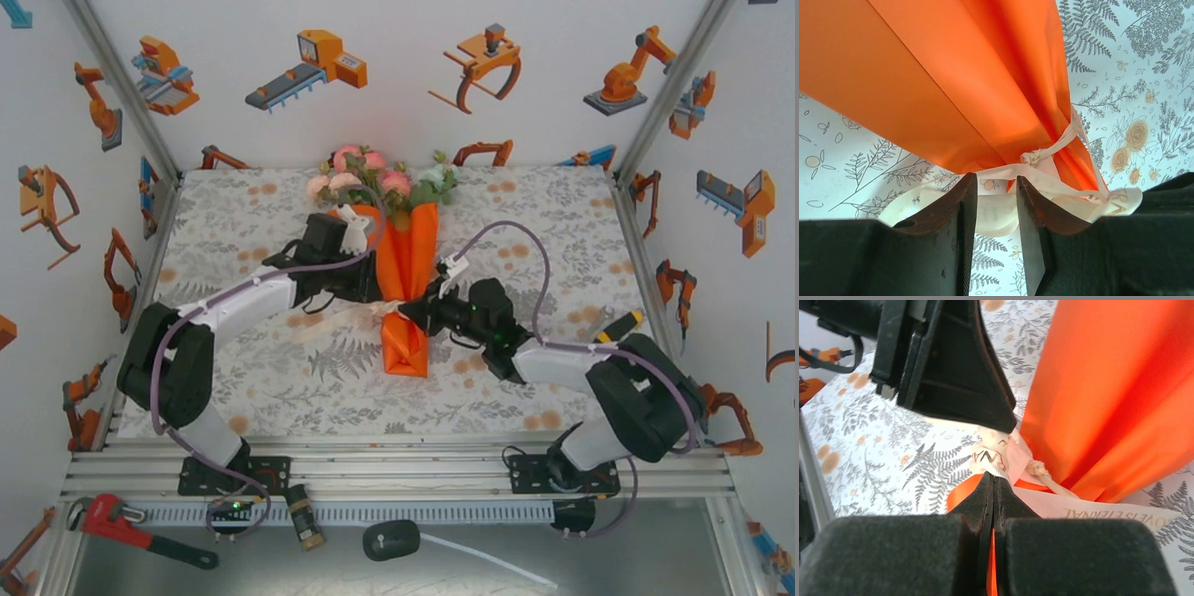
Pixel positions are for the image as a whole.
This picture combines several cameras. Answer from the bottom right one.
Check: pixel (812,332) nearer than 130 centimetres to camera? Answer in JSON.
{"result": true}

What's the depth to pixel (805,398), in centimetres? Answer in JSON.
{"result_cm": 59.9}

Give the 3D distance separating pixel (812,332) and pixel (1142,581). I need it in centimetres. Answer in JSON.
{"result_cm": 72.2}

